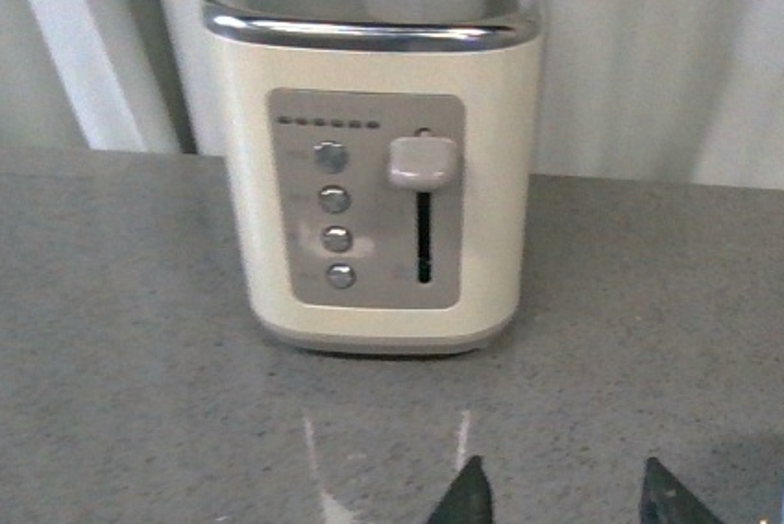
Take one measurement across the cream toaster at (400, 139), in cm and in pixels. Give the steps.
Physical size ≈ 13.9 cm
Edge pixels: (228, 139), (533, 139)
Size in the image = 533 - 228 = 305 px
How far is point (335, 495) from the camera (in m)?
0.334
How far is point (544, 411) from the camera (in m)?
0.386
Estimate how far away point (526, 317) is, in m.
0.458
